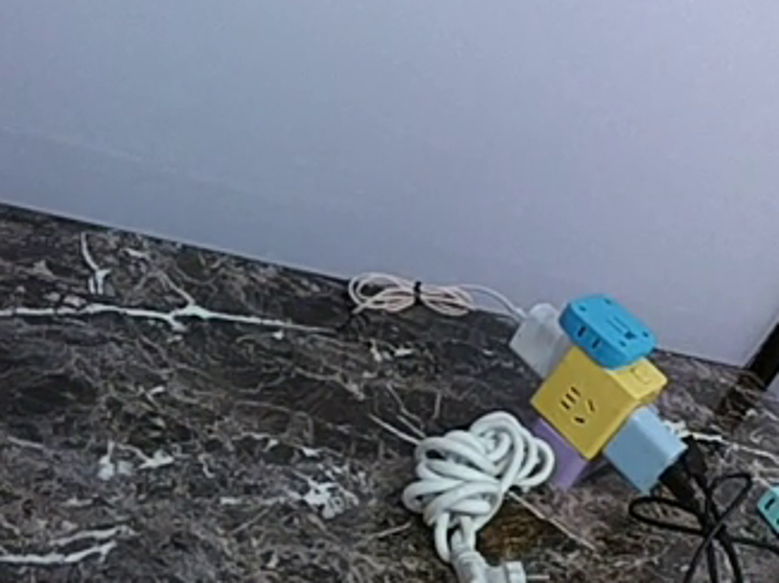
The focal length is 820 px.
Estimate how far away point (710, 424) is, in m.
0.733
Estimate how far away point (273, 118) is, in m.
0.609
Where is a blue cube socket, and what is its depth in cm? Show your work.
Pixel: (596, 323)
Edges: (572, 301), (639, 360)
Apparent span = √((639 - 572)² + (360 - 301)²) = 89 px
Physical span ≈ 5.8 cm
Distance from the camera = focal length · physical span / apparent span = 820 · 5.8 / 89 = 53.4 cm
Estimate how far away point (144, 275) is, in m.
0.545
